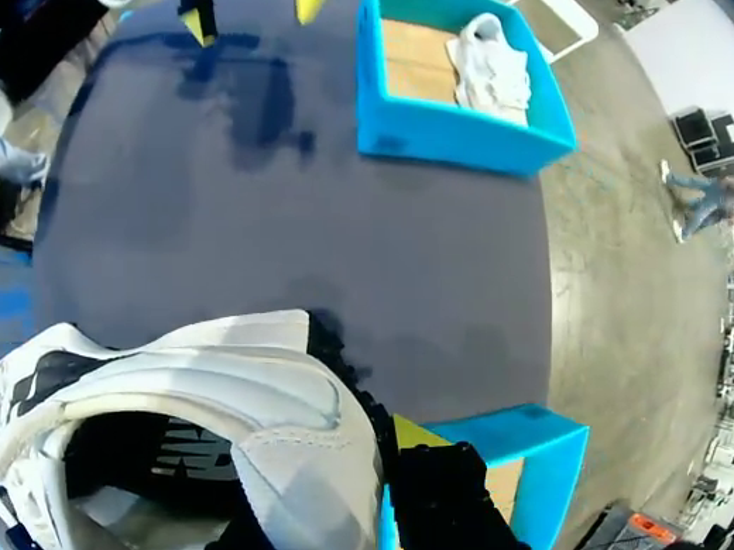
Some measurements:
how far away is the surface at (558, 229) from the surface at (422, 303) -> About 1.454 m
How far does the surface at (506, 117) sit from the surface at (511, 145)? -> About 0.073 m
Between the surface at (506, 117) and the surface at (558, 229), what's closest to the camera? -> The surface at (506, 117)
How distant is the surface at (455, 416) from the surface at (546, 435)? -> About 0.148 m
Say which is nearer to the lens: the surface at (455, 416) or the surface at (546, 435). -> The surface at (546, 435)
